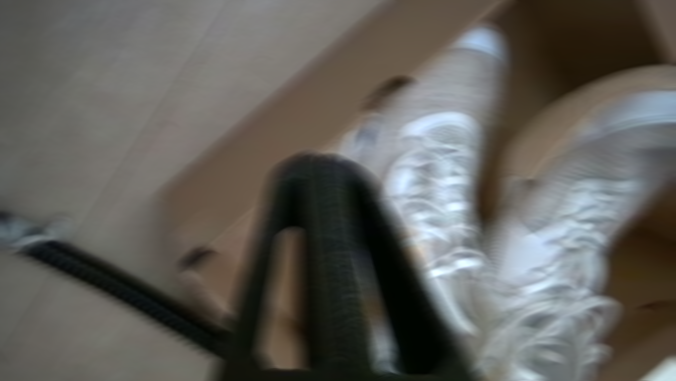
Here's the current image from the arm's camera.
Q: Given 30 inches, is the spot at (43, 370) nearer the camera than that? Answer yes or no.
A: Yes
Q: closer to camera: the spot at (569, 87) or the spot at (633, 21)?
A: The spot at (633, 21)
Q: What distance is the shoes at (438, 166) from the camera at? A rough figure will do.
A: ~19 inches
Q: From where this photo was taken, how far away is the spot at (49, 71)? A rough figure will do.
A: ~16 inches
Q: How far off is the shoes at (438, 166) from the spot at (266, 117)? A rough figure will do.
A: ~5 inches
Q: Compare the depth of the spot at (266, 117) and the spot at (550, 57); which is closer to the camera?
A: The spot at (266, 117)
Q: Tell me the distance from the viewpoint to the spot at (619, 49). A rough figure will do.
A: ~19 inches
